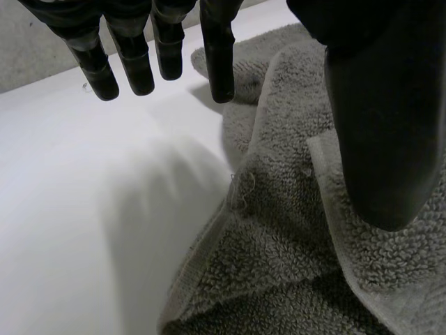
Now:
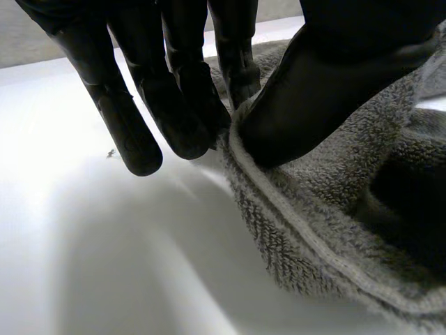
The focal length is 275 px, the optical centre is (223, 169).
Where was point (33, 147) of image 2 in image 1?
[103, 136]
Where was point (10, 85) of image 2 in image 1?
[74, 85]
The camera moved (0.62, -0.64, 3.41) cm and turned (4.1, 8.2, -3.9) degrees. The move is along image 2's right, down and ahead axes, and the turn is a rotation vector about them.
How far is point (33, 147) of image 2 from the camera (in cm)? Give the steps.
Same point in image 1: (103, 136)
Lens distortion: small
With the camera's turn undone = (103, 136) rotated by (-4.1, -8.2, 3.9) degrees = (56, 144)
Shift in x = 56 - 33 = 23 px
Pixels from centre = 56 - 223 = -167 px
Depth = (focal length * move right - pixels from centre * move ahead) / shift = (275 * 0.62 - (-167) * 3.41) / 23 = (170.5 - (-569.47)) / 23 = 739.97 / 23 = 32.2 cm
